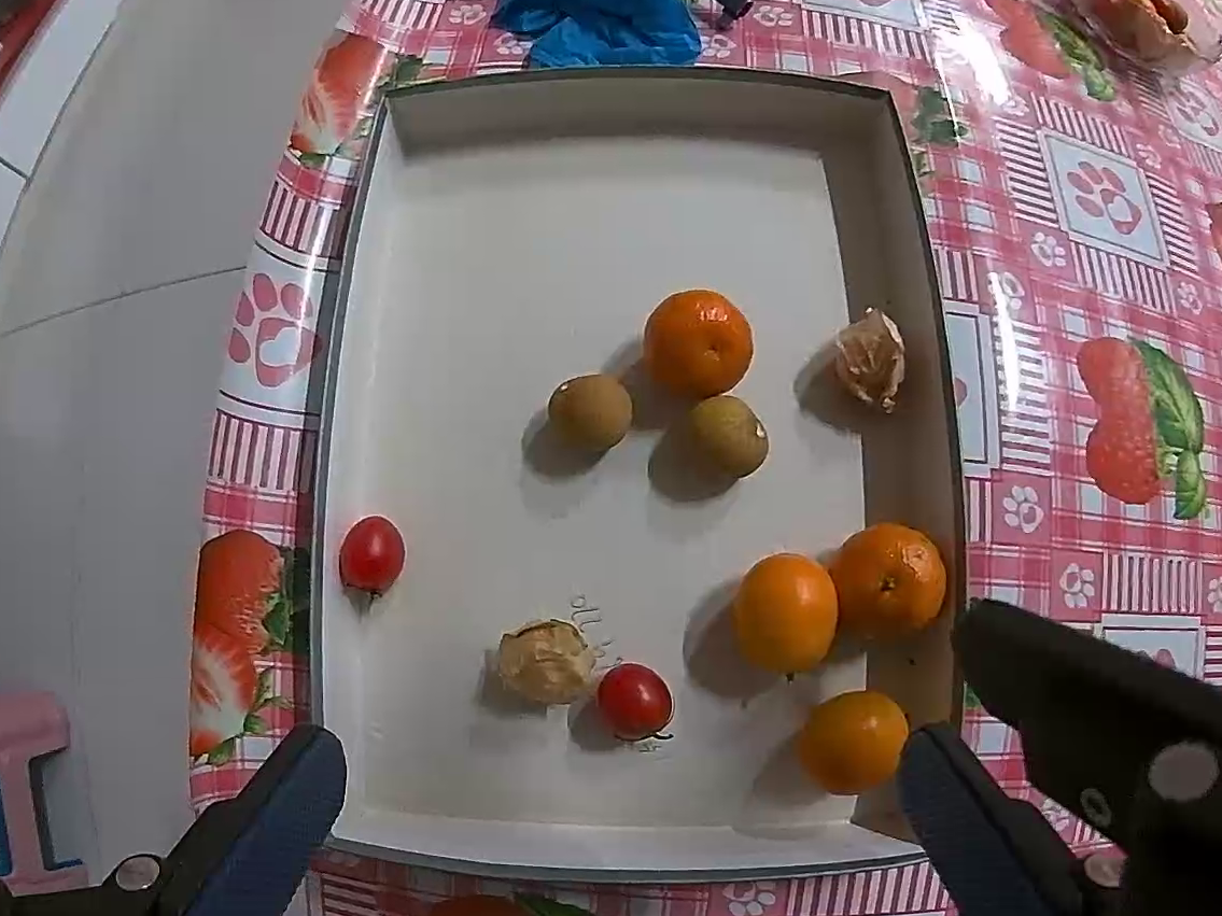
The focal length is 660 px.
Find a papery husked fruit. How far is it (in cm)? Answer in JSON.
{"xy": [543, 661], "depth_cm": 19.7}
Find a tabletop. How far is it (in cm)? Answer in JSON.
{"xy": [1111, 164], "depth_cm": 23.3}
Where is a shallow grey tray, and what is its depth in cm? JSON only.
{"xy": [594, 121], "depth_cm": 23.5}
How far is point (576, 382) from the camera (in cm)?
20.8
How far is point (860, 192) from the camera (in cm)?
23.3
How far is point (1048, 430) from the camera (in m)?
0.223
